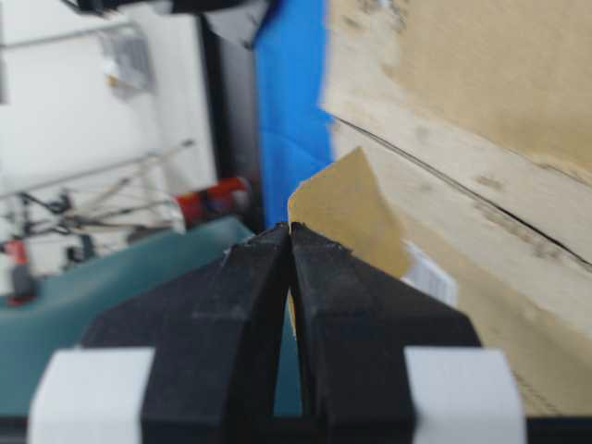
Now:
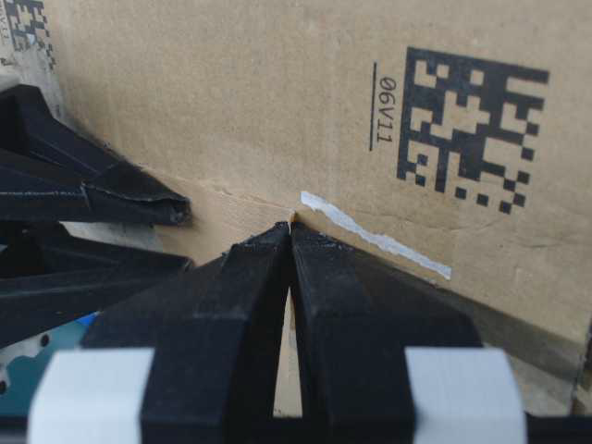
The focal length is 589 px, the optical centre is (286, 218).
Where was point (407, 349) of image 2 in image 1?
on the gripper
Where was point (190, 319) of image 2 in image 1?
on the gripper
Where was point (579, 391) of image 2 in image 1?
out of view
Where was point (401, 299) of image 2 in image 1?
on the gripper
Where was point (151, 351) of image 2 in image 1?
on the gripper
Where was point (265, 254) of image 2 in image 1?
on the gripper
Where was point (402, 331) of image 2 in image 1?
on the gripper
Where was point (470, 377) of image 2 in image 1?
on the gripper
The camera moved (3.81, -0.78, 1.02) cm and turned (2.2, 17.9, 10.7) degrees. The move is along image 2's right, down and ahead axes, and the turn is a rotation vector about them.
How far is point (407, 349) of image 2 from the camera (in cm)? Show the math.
In image 1: it moves with the camera, so can't triangulate
Depth ≈ 7.0 cm
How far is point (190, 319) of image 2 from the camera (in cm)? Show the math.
In image 1: it moves with the camera, so can't triangulate
Depth ≈ 7.5 cm
